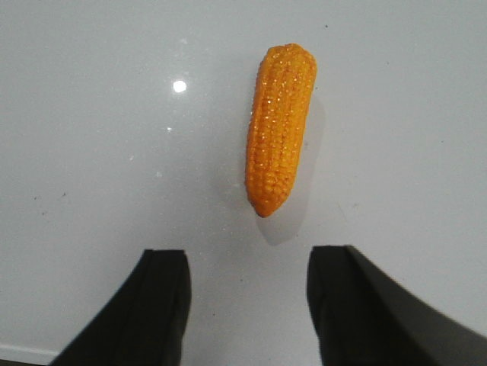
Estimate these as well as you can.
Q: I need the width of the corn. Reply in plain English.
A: About 1.6 inches.
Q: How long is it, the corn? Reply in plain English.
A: Looks like 5.3 inches.
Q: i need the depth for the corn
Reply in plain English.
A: Close to 11.1 inches.
